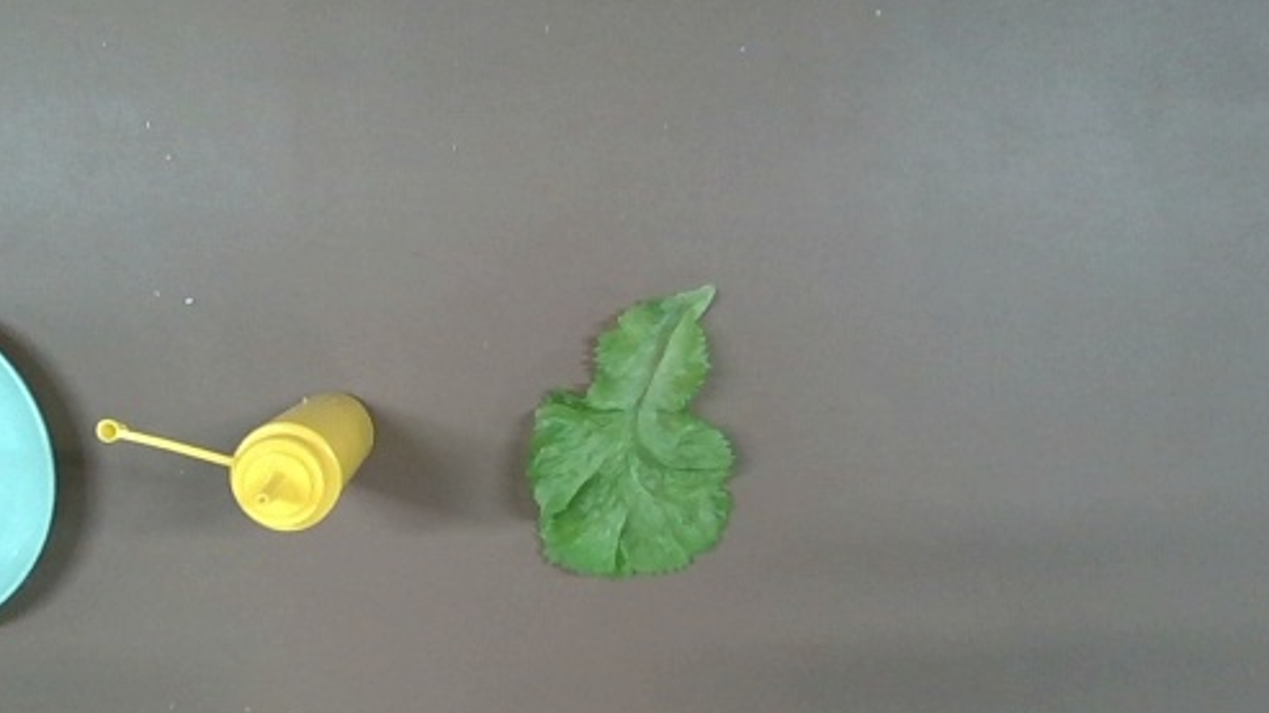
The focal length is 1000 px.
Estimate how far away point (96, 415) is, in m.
0.57
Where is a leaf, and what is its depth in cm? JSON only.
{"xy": [626, 467], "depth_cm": 55.4}
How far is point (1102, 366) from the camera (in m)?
0.55
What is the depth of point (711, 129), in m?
0.53
